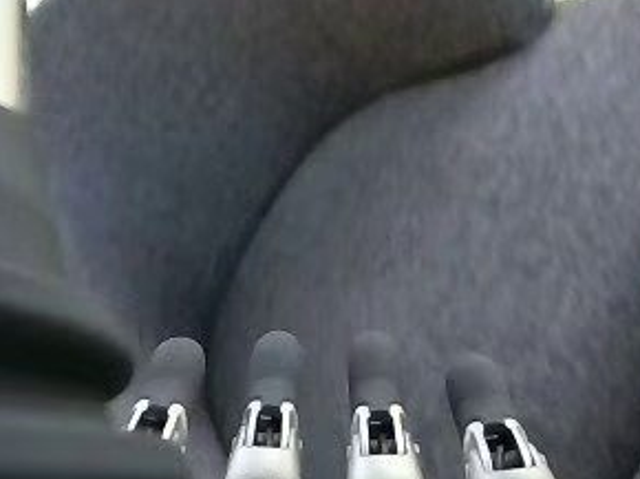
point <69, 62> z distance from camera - 87.0 centimetres
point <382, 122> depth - 78.6 centimetres
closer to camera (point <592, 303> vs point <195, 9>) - Point <592, 303>
